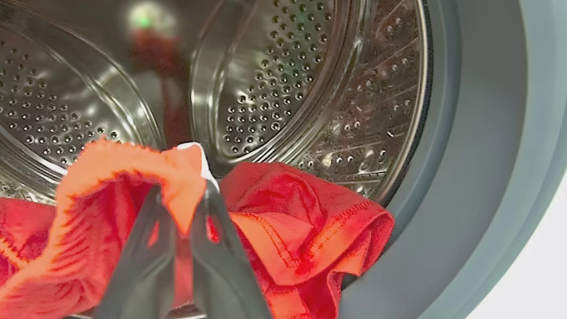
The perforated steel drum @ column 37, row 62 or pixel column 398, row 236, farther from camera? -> the perforated steel drum @ column 37, row 62
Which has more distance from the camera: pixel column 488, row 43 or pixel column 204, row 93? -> pixel column 204, row 93
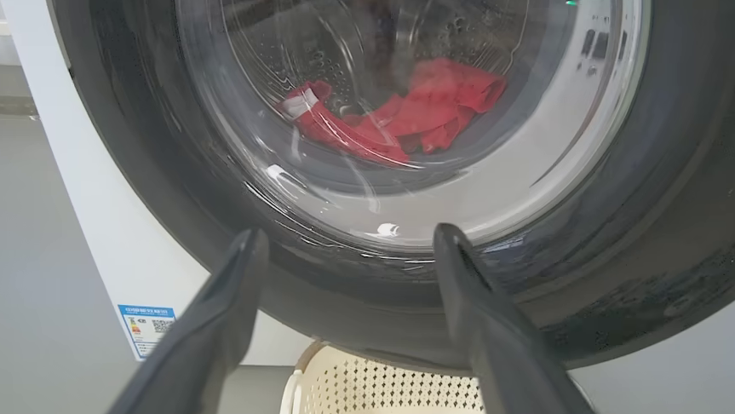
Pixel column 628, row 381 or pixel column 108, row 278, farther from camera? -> pixel column 628, row 381
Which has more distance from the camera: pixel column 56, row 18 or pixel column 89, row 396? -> pixel column 89, row 396
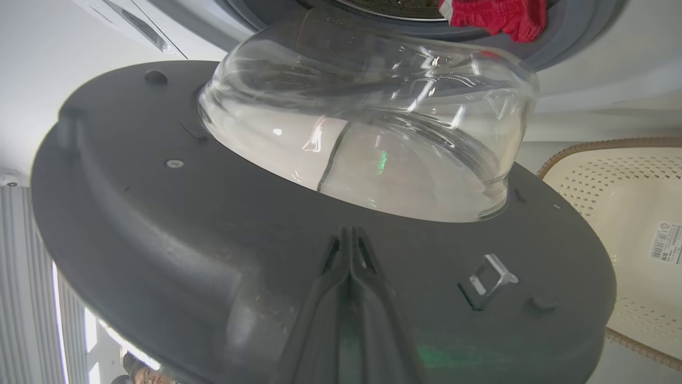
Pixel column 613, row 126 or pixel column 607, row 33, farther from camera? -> pixel column 613, row 126
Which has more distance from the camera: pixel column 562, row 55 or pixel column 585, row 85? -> pixel column 585, row 85
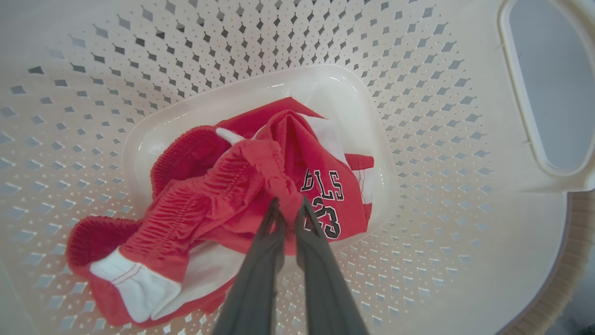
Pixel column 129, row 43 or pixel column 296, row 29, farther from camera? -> pixel column 296, row 29
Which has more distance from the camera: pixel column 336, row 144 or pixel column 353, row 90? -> pixel column 353, row 90
